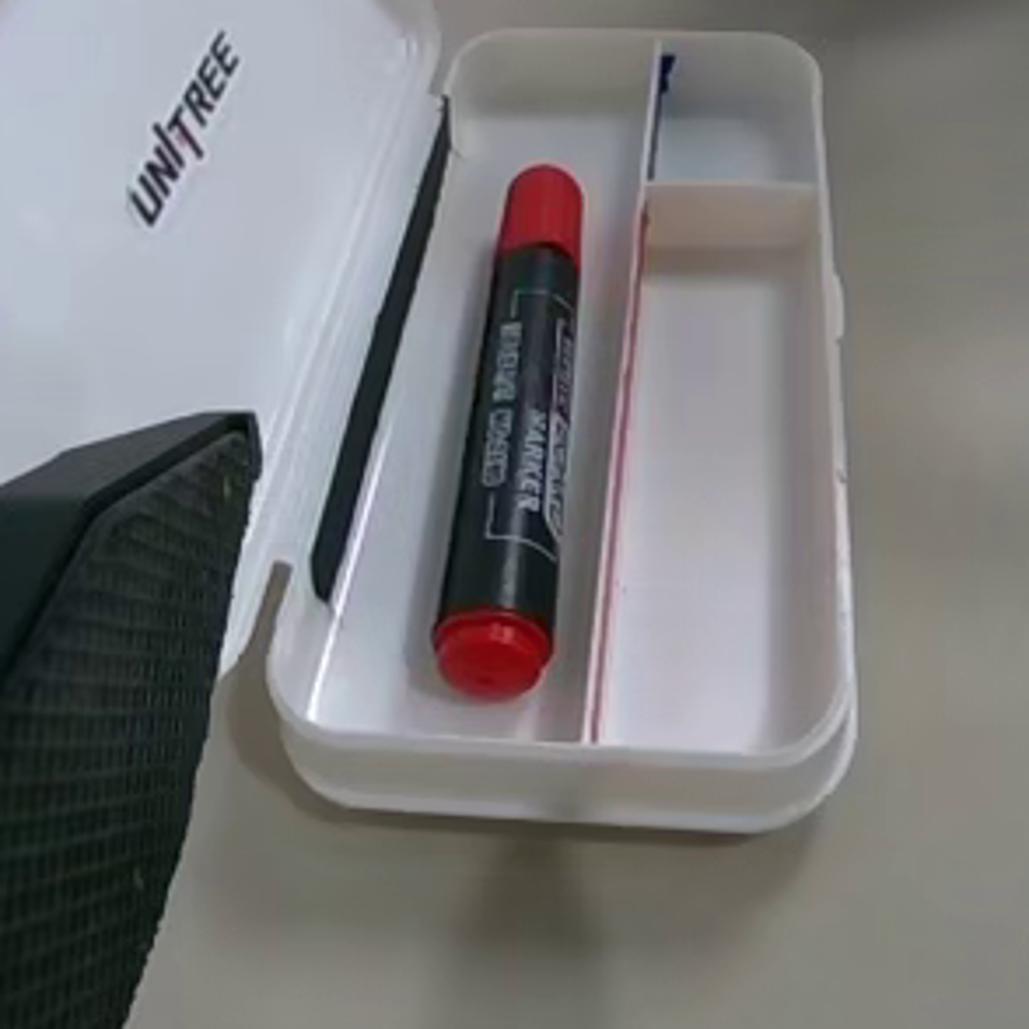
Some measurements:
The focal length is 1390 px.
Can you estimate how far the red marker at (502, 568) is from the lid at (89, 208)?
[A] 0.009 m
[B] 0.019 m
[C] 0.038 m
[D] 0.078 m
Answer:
D
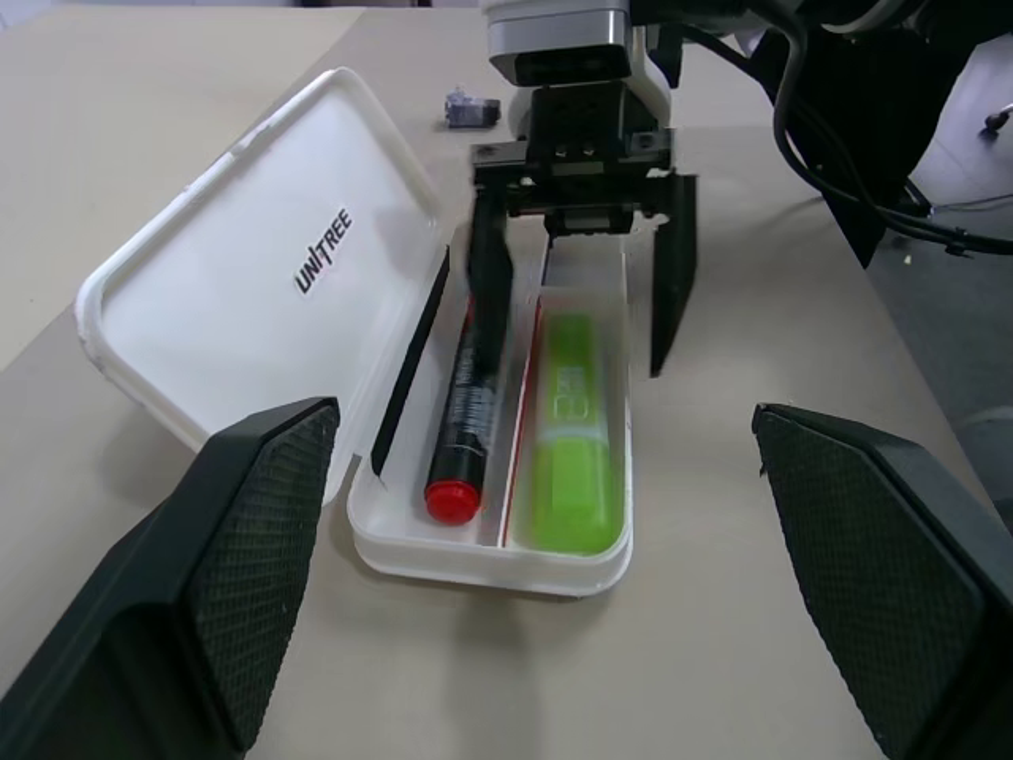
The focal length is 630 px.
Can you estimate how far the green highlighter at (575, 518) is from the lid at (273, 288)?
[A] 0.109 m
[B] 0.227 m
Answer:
A
